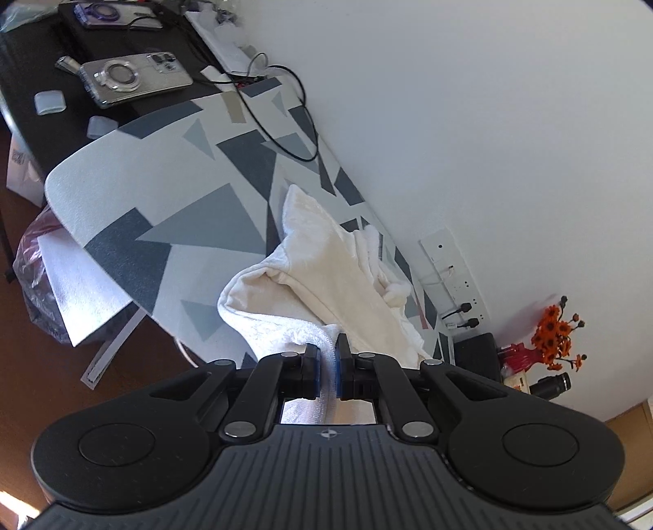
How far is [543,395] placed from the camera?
79.3 centimetres

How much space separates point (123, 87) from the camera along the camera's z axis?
0.24m

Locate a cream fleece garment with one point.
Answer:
(326, 265)

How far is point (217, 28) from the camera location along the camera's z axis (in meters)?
0.46

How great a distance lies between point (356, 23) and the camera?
0.51 m

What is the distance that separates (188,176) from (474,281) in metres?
0.85

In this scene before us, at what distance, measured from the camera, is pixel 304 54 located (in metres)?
0.58

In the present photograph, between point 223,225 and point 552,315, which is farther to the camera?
point 552,315

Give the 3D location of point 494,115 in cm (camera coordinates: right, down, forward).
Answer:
(39.7, -36.4, 58.0)

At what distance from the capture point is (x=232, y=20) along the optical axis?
0.49 m

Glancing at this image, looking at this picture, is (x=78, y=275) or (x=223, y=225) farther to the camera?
(x=78, y=275)

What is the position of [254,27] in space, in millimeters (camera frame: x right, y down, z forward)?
(-174, -573, 537)

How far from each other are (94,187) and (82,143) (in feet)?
0.21

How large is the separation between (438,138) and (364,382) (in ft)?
2.29

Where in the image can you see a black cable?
(315, 138)

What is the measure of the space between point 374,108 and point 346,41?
7.06 inches

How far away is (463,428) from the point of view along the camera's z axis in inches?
2.24

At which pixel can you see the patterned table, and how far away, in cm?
(196, 228), 29.4 cm

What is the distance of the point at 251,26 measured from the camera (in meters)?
0.54

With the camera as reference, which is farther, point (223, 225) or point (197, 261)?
point (223, 225)
